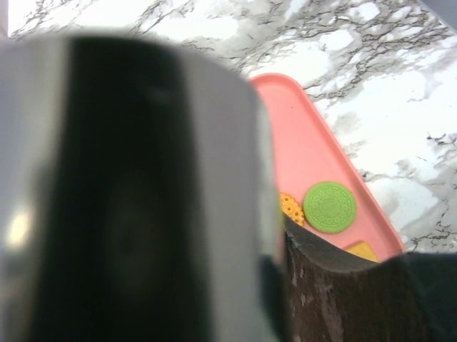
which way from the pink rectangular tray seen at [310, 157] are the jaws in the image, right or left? left
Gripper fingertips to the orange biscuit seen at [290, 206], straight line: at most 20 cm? yes
